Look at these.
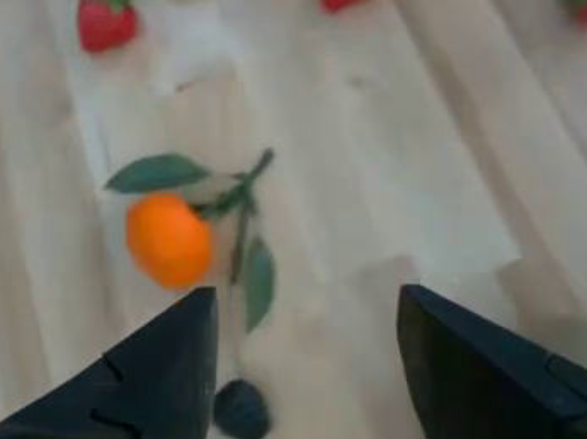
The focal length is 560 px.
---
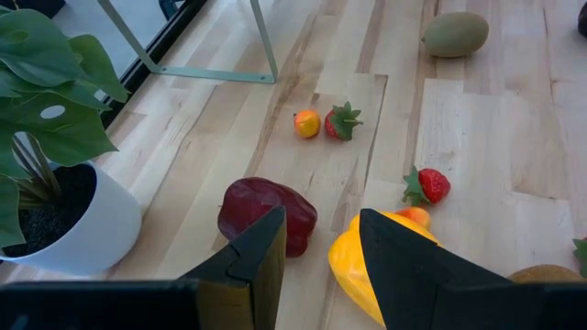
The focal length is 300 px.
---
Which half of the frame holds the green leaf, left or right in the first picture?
Left.

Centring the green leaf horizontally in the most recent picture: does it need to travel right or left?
Right.

